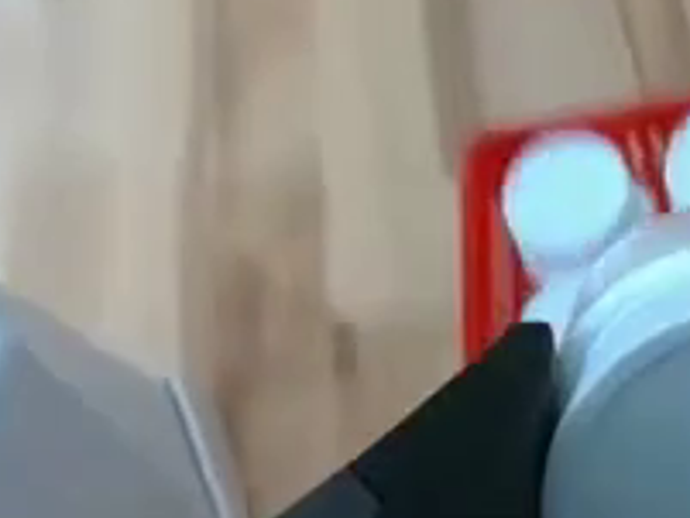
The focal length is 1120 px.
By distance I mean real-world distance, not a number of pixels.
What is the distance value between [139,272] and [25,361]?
169 mm

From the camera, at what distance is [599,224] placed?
0.940 feet

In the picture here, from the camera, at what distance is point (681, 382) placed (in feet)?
0.270

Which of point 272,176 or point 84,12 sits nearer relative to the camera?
point 272,176

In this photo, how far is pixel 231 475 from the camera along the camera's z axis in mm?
382

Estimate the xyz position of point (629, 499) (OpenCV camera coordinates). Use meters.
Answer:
(0.022, 0.019, 0.085)

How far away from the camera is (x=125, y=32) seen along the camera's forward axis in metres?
0.496

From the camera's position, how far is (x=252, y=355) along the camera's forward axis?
0.405 meters

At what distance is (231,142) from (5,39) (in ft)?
0.441

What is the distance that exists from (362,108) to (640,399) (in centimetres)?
35.3

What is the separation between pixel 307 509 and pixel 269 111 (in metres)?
0.382

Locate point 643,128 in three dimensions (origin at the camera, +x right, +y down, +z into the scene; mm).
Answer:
(86, -38, 313)

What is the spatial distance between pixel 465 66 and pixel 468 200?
0.354 ft

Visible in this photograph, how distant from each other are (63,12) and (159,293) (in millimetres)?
154

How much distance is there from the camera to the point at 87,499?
0.970 ft

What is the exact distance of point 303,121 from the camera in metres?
0.438

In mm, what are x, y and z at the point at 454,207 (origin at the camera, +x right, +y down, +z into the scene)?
(39, -18, 394)

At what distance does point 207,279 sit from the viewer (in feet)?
1.399

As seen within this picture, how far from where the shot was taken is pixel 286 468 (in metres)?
0.383
